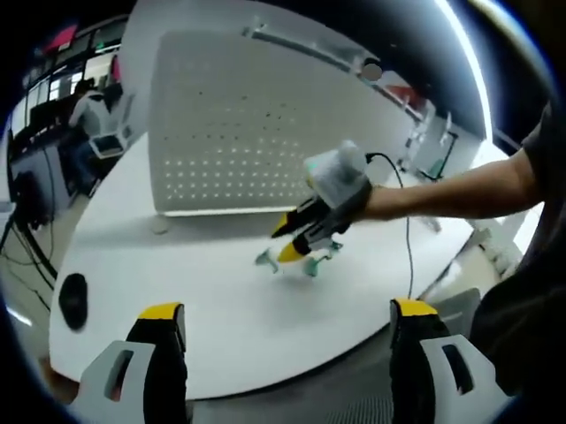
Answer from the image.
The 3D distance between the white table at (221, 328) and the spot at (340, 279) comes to 9.5 in.
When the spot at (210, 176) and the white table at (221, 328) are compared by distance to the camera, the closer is the white table at (221, 328).
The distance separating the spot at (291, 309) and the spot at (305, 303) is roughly 1.1 in.
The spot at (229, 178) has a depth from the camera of 14.7 in.
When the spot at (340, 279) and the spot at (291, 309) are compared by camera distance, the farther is the spot at (340, 279).
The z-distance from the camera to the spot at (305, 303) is 11.5 in.
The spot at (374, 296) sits 13.1 in from the camera.
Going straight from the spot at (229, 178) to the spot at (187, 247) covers 6.4 in.
